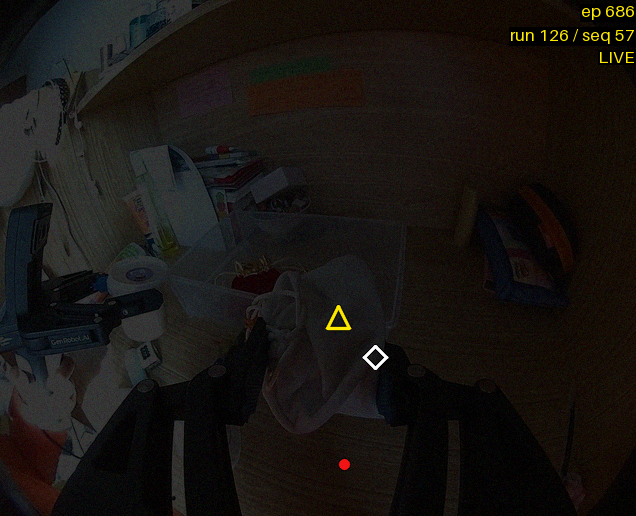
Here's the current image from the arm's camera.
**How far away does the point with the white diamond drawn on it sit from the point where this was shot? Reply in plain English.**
I'd say 3.3 in.

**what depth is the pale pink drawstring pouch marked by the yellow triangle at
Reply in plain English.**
Its depth is about 3.8 in.

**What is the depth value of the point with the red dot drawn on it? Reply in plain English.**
Somewhere near 5.9 in.

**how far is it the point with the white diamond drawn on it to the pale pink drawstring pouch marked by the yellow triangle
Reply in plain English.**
Looks like 0.9 in.

